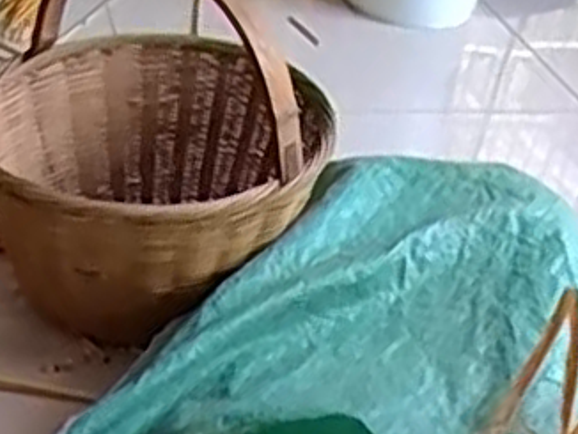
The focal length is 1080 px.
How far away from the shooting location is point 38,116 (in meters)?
1.34

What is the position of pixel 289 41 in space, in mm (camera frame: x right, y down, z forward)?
(0, -327, 2033)

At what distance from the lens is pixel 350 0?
226.3 cm

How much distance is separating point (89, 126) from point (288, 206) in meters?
0.37

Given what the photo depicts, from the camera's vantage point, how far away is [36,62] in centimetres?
130.9

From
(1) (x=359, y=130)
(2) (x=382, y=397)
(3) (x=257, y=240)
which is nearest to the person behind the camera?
(2) (x=382, y=397)

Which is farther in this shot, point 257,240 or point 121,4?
point 121,4

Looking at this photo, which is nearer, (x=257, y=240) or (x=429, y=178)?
(x=257, y=240)

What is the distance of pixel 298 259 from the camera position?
1156mm

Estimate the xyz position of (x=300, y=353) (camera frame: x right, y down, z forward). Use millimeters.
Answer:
(11, 136, 1073)

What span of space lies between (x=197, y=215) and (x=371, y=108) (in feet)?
3.25

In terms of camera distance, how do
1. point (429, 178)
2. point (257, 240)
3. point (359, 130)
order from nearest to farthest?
1. point (257, 240)
2. point (429, 178)
3. point (359, 130)

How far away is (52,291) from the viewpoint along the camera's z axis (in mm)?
1163

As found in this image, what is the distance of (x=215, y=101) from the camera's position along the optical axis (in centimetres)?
142.6

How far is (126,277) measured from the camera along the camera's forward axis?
111.7 cm

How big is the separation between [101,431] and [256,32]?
418 mm

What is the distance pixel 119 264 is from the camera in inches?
43.40

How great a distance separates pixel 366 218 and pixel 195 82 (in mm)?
333

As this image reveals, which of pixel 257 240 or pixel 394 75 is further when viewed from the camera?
pixel 394 75

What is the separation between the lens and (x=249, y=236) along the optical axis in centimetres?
114.1

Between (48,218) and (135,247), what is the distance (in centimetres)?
9.3

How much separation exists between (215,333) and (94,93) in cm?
47.9

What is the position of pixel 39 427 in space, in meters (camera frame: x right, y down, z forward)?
(-0.265, 0.226, 1.123)
